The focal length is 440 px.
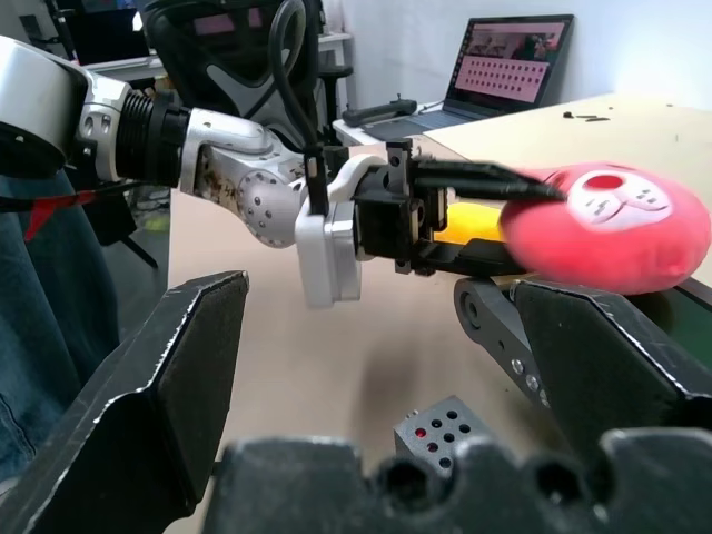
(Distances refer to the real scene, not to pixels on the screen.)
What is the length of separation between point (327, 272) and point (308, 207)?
0.109 ft

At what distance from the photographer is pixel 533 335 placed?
0.312 feet

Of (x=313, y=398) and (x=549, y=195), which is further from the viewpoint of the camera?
(x=313, y=398)

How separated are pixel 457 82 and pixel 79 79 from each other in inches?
44.31

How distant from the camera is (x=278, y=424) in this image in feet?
0.863

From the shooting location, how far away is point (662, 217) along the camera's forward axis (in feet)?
0.625

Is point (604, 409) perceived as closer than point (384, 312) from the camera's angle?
Yes

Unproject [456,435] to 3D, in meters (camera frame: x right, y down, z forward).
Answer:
(0.048, 0.076, 0.198)

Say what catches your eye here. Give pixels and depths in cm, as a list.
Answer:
- toy (613, 224): 19.4 cm

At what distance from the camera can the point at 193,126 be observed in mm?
279

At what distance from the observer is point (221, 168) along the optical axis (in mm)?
285

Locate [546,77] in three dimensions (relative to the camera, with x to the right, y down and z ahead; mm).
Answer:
(406, -395, 904)

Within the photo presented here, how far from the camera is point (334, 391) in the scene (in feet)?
0.918

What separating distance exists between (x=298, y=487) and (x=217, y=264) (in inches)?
15.63

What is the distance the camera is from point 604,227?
0.195 meters

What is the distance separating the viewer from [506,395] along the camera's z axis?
0.855ft

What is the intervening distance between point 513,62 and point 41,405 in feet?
3.734

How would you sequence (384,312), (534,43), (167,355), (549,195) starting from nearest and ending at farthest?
1. (167,355)
2. (549,195)
3. (384,312)
4. (534,43)
